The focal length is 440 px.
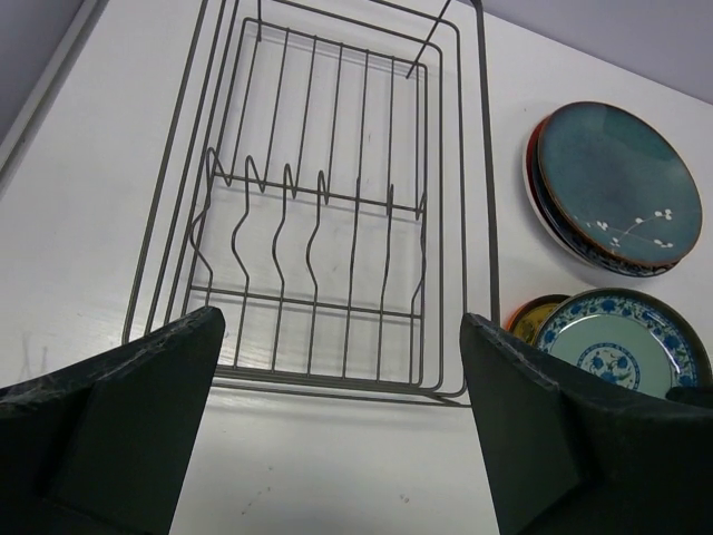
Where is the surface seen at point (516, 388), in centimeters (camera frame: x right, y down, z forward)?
(3.5, 2.6, 9.6)

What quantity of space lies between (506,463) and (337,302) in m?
0.314

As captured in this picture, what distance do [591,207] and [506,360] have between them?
46.0 centimetres

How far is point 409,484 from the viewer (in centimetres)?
37.8

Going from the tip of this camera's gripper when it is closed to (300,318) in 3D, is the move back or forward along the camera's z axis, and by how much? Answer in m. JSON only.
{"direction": "forward", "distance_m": 0.247}

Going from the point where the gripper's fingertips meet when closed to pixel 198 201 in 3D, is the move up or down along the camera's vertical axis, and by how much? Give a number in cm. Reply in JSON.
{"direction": "up", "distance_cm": 8.2}

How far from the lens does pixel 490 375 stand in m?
0.114

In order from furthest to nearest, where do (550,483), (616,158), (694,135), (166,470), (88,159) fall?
(694,135) > (616,158) > (88,159) > (166,470) > (550,483)

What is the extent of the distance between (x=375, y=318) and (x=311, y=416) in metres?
0.107

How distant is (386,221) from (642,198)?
1.043ft

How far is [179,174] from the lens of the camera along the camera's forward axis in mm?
409

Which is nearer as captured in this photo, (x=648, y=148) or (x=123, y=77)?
(x=123, y=77)

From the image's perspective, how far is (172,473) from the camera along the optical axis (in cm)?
11.2

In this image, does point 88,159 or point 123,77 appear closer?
point 88,159

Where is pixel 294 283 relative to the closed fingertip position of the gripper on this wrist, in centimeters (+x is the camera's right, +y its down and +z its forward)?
(-5.1, -0.6, 25.6)

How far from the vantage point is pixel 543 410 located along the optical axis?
0.270 feet

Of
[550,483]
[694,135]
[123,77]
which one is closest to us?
[550,483]

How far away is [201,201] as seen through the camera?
1.334 ft

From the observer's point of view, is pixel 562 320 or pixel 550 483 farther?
pixel 562 320

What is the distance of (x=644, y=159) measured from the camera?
533 mm

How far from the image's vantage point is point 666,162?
531 mm

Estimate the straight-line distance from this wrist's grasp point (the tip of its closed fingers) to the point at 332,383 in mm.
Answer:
249

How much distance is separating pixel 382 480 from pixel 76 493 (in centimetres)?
33.8

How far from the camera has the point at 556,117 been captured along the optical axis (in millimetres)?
501

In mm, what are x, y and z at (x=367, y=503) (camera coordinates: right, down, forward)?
(9, 194, 365)

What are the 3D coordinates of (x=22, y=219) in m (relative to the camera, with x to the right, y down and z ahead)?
(-0.279, -0.044, 0.362)

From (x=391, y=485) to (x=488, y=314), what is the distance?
19.0 centimetres
